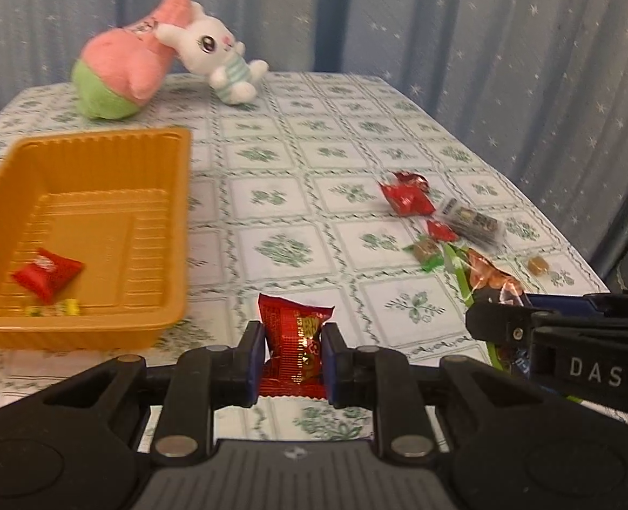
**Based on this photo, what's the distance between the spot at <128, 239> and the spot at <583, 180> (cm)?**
~129.0 cm.

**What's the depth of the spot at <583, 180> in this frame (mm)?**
~1074 mm.

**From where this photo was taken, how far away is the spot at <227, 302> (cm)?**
~32.5 cm.

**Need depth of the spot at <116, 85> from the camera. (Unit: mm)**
~477 mm.

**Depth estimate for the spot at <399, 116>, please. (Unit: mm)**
~660 mm.

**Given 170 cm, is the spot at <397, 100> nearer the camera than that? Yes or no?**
Yes.

